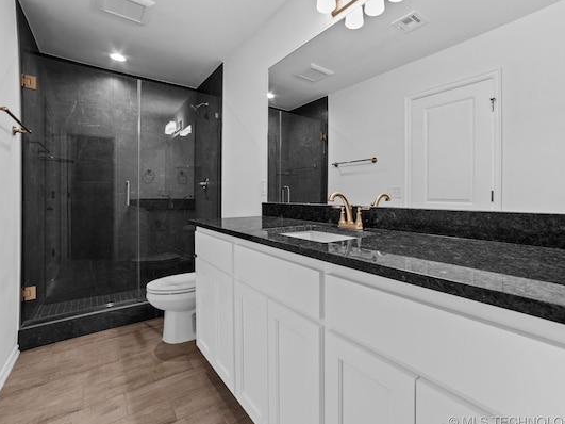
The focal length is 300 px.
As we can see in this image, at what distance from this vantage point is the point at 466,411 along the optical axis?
1.69 feet

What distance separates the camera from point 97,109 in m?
2.88

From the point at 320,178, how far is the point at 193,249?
1.93 meters

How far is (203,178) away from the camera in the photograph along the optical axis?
3.14 meters

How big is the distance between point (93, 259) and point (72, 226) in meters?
0.35

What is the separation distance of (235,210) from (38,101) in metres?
1.74

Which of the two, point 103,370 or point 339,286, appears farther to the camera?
point 103,370

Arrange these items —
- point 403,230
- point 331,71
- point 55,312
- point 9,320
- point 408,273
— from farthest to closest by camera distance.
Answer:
point 55,312 > point 9,320 > point 331,71 > point 403,230 > point 408,273

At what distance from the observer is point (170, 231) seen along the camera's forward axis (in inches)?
125

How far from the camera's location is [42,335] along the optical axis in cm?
222

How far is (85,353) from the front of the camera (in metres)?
2.11

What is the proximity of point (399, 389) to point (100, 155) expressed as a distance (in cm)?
313

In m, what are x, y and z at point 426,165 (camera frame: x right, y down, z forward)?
(0.58, -0.19, 1.15)

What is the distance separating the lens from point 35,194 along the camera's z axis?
2437 mm

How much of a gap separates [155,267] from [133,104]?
5.29 ft

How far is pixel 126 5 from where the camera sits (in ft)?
6.69

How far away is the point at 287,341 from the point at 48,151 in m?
2.69

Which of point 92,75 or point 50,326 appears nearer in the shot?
point 50,326

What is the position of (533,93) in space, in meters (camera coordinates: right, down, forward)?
(0.74, -0.35, 0.82)

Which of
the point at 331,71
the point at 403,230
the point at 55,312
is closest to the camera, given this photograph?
the point at 403,230

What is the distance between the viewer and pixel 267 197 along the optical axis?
7.39 ft

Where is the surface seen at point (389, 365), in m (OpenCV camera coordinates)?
(0.24, 0.34, 0.66)

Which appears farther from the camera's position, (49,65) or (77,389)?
(49,65)
